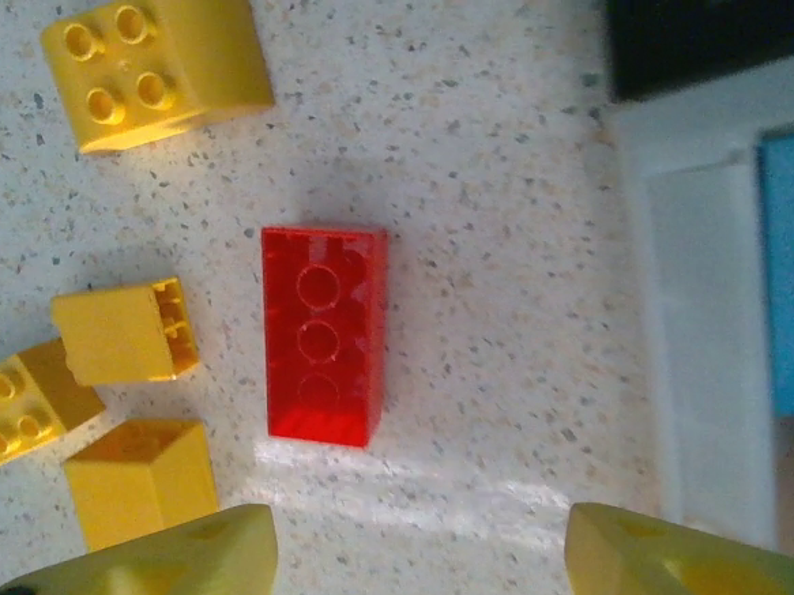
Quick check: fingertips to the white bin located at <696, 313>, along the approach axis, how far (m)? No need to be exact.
It's 0.04 m.
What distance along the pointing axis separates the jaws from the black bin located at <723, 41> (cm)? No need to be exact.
The black bin located at <723, 41>: 4 cm.
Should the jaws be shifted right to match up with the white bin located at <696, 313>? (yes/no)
Yes
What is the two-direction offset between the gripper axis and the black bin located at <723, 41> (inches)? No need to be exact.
It's 2 in right and 3 in up.
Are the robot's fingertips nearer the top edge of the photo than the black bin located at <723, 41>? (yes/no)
No.
